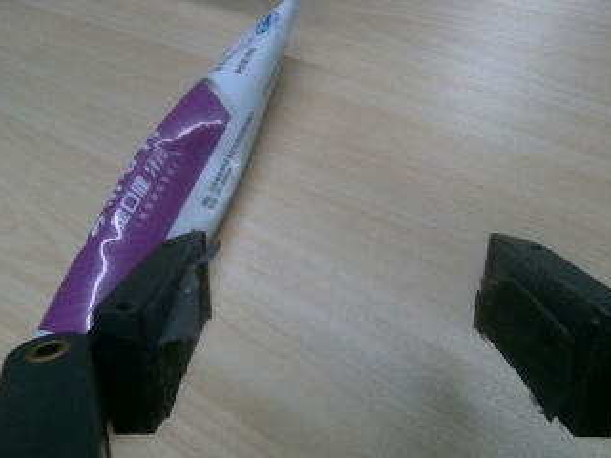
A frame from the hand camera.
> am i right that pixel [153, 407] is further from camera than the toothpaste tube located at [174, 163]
no
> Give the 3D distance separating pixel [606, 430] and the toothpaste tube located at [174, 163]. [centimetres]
13.9 centimetres
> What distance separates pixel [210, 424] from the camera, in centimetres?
12.6 centimetres
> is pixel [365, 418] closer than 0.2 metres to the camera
yes
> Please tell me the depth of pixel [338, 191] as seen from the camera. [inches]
6.6 inches
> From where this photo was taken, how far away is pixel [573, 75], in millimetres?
191 millimetres
